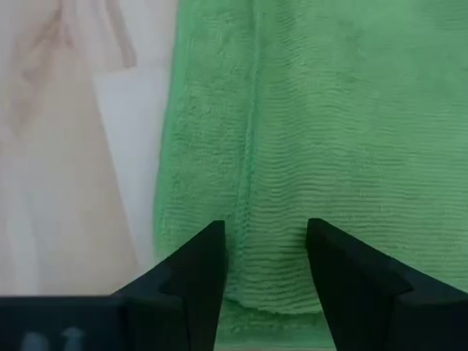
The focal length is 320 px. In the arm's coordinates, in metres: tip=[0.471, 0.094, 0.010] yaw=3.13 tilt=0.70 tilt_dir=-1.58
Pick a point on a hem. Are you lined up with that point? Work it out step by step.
Hem: pixel (261, 292)
Spot straight below the gripper: (264, 234)
Gap right in the image: about -0.002 m
Gap up in the image: about -0.019 m
Image right, in the arm's axes = (cos(yaw), sin(yaw)) = (cos(3.13), sin(3.13)) = (-1.000, 0.012)
Image up, in the arm's axes = (-sin(yaw), cos(yaw)) = (-0.012, -1.000)
Move = gap right * image right + gap up * image up = -0.002 * (-1.000, 0.012) + (-0.019) * (-0.012, -1.000) = (0.002, 0.019) m
Goal = tip + move = (0.471, 0.094) + (0.002, 0.019) = (0.473, 0.113) m
Length of the move = sqrt(0.002^2 + 0.019^2) = 0.019 m
Lined up (within 0.02 m)? 0.019 < 0.02, so yes
